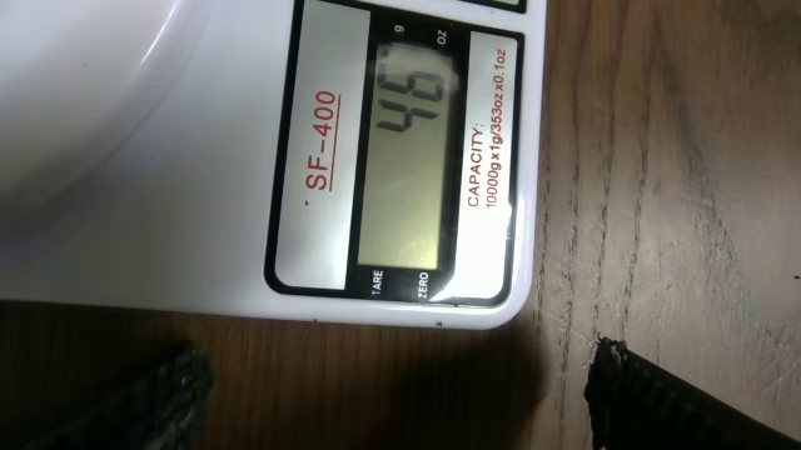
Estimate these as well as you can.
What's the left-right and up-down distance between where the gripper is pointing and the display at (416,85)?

right: 0.004 metres, up: 0.059 metres

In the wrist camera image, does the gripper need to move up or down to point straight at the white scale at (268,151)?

up

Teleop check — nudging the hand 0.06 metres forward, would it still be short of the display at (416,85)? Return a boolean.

false

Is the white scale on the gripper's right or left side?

left

